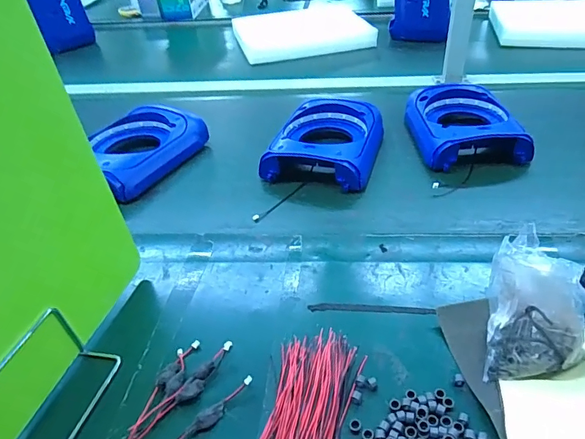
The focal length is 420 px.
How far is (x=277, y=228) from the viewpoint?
1.944 ft

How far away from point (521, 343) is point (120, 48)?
4.341 feet

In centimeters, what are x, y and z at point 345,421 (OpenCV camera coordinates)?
(4.7, 17.7, 36.6)

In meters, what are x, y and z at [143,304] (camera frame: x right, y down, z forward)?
(-0.173, 0.099, 0.511)

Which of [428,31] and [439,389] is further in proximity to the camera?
[428,31]

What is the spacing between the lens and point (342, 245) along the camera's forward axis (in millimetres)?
549

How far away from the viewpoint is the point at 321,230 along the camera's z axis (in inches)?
22.76

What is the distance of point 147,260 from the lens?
55.8 cm

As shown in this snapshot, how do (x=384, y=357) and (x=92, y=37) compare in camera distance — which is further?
(x=92, y=37)

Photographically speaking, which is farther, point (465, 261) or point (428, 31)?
point (428, 31)

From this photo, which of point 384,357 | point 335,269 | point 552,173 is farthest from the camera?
point 552,173

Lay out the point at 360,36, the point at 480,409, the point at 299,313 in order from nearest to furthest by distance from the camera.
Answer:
1. the point at 480,409
2. the point at 299,313
3. the point at 360,36

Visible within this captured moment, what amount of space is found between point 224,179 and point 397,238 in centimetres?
32.2

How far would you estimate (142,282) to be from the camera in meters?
0.541

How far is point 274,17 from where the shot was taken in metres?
1.166

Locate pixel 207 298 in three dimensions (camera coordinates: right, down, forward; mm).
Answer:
(-97, 92, 500)

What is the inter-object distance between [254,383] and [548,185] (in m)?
0.526

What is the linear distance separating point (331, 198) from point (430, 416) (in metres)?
0.348

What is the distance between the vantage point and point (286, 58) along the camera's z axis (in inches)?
41.03

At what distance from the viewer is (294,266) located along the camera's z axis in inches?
20.86

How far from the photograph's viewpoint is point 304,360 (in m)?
0.412

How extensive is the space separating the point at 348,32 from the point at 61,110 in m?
0.831

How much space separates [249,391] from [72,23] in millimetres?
1148
